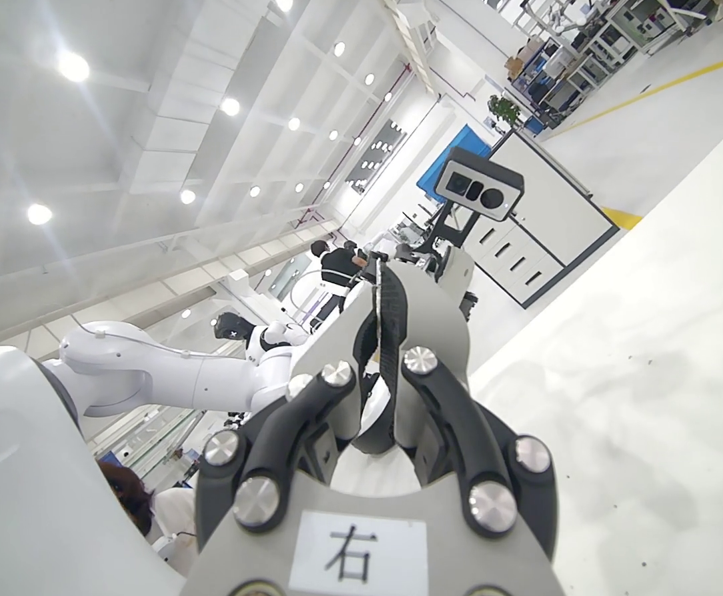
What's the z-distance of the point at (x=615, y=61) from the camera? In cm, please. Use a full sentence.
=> The point at (x=615, y=61) sits 431.2 centimetres from the camera.
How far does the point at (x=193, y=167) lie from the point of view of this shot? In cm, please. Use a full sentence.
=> The point at (x=193, y=167) lies at roughly 395.7 centimetres from the camera.
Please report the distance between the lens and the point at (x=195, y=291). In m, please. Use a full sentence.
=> The depth of the point at (x=195, y=291) is 5.183 metres.
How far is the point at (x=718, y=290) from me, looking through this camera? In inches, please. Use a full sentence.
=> The range from the camera to the point at (x=718, y=290) is 10.3 inches.
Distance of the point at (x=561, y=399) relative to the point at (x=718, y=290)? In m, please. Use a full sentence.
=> Taking depth into account, the point at (x=718, y=290) and the point at (x=561, y=399) are 0.180 metres apart.
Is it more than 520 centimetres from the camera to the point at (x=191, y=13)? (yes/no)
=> no
